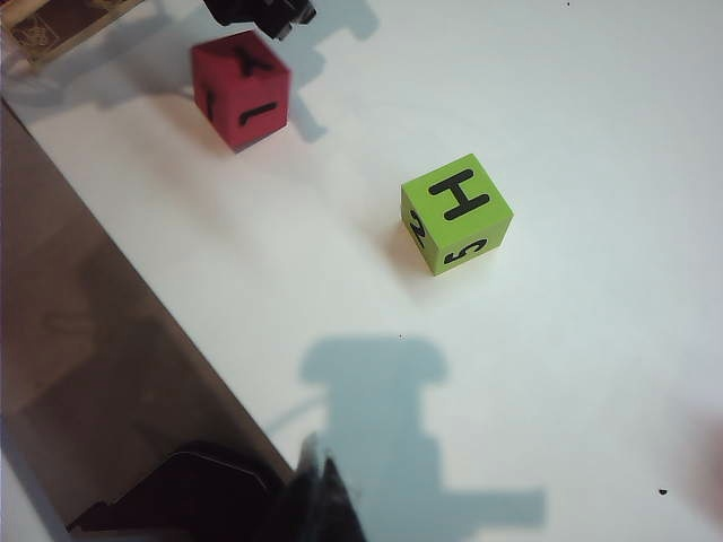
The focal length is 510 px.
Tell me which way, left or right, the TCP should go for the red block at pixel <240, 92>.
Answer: Looks like left.
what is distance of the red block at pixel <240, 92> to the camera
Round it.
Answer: I'd say 35 centimeters.
